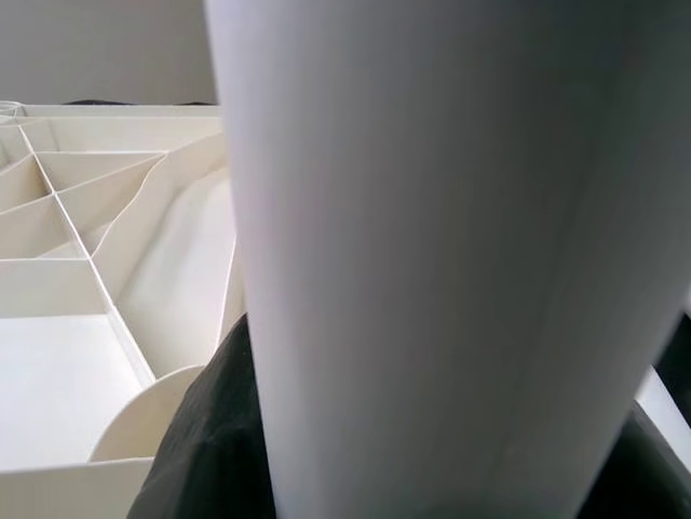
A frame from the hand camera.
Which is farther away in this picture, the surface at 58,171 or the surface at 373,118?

the surface at 58,171

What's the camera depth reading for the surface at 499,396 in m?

0.054 meters

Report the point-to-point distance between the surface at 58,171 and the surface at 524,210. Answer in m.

0.427 meters

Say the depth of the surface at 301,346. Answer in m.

0.056 meters

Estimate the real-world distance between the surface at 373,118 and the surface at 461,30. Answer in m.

0.011 meters

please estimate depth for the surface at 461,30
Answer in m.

0.040 meters

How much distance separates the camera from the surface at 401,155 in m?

0.044 meters

